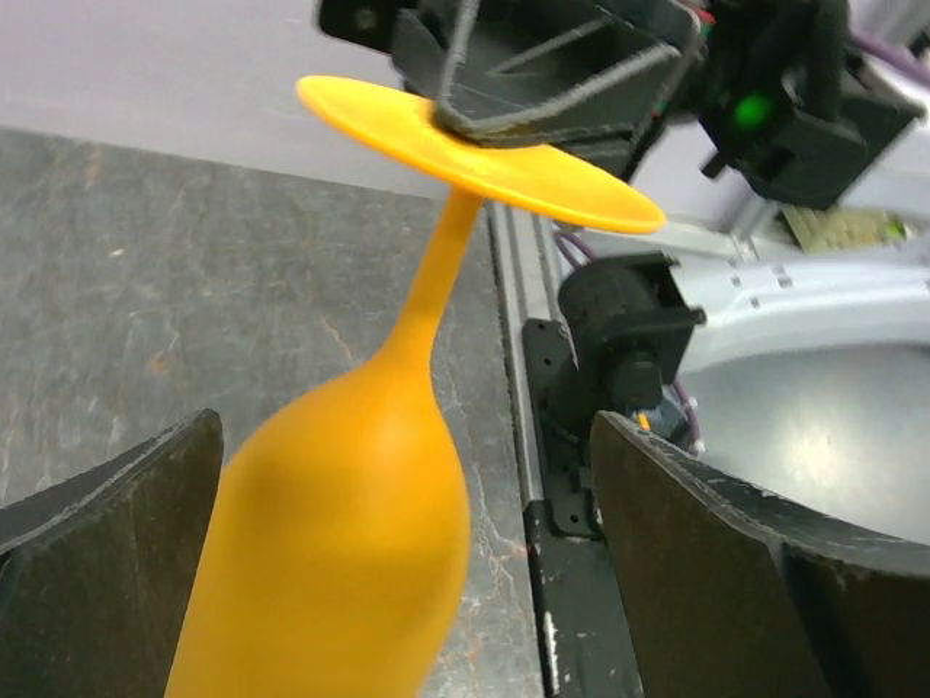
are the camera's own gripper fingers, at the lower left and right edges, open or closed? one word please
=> open
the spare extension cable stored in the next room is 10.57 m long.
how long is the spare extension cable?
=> the spare extension cable is 10.57 m long.
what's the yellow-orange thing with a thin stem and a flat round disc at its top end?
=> an upside-down wine glass
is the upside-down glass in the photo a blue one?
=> no, the upside-down glass is yellow-orange.
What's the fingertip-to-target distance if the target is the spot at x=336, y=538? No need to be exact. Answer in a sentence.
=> The gap between the jaw tips and the spot at x=336, y=538 is about 30 mm.
